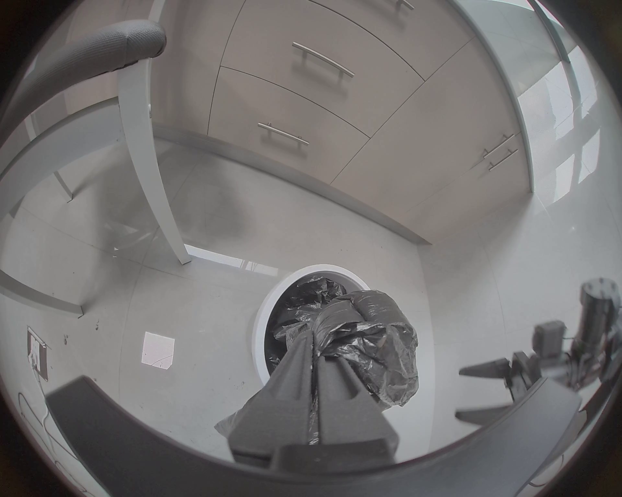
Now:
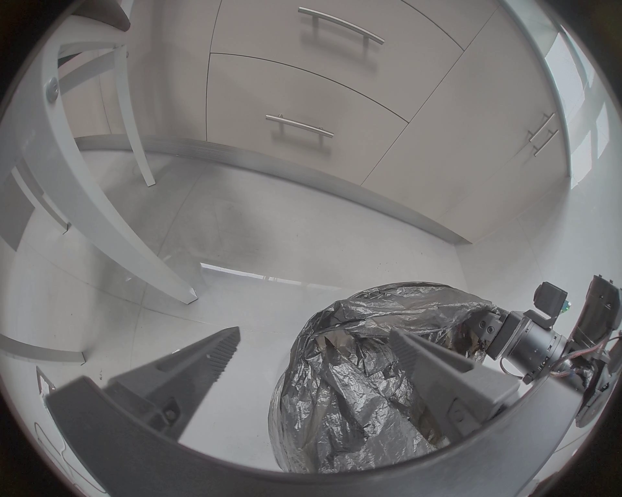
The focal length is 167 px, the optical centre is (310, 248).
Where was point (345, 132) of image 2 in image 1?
[319, 142]
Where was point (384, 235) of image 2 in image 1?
[348, 228]
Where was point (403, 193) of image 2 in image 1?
[366, 194]
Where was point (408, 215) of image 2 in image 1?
[372, 213]
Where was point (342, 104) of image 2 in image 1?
[319, 120]
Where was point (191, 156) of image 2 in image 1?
[190, 145]
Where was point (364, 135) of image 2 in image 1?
[334, 145]
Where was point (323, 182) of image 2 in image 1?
[300, 179]
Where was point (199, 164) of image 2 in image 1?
[196, 153]
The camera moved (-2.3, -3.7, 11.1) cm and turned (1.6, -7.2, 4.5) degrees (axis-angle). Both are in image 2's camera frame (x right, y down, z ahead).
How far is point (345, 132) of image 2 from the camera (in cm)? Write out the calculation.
Match in image 1: (319, 142)
Lens distortion: too large to triangulate
Estimated depth ≈ 33.8 cm
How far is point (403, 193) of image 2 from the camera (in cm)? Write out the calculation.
Match in image 1: (366, 194)
Lens distortion: too large to triangulate
Estimated depth ≈ 48.3 cm
